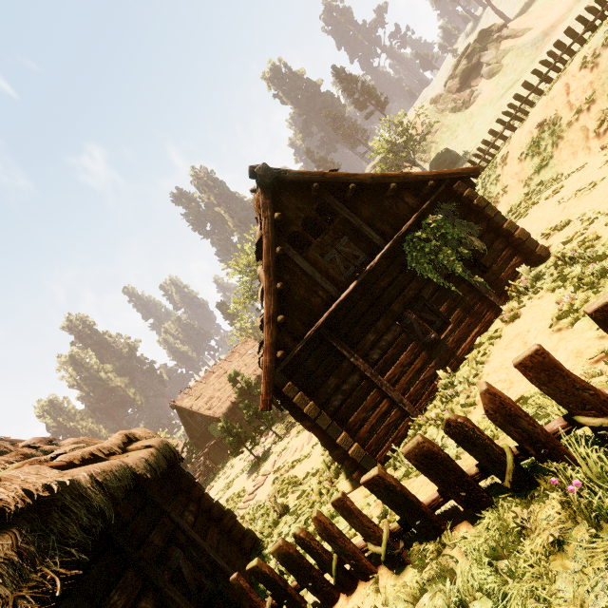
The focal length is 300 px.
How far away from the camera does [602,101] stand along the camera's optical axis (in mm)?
11859

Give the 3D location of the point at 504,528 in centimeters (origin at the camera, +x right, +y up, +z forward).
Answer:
(165, -184, 249)

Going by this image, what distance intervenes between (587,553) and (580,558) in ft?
0.18

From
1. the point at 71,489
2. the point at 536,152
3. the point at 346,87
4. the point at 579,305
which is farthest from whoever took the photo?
the point at 346,87

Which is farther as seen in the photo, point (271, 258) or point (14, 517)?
point (271, 258)

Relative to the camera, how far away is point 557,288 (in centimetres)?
717

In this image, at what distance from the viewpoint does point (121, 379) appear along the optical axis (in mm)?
79188

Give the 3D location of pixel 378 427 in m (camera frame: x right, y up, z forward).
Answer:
(1.94, -3.22, 7.91)

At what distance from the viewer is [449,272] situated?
871cm

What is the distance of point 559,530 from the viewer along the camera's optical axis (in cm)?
225

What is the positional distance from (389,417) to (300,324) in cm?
340

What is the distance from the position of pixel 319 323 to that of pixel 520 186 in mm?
14886

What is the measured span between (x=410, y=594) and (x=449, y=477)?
118 cm

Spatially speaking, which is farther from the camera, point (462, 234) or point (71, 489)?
point (462, 234)

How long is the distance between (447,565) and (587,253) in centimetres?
756

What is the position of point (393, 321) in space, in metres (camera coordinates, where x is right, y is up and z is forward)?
(2.51, -0.49, 8.52)

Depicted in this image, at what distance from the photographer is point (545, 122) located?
14617 millimetres

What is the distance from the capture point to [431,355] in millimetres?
8328

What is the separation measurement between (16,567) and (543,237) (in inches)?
530

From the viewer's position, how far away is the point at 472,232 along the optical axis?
9.00m

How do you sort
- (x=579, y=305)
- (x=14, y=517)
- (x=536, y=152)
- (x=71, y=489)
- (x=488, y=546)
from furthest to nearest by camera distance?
(x=536, y=152)
(x=579, y=305)
(x=71, y=489)
(x=14, y=517)
(x=488, y=546)

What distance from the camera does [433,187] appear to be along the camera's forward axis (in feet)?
29.6
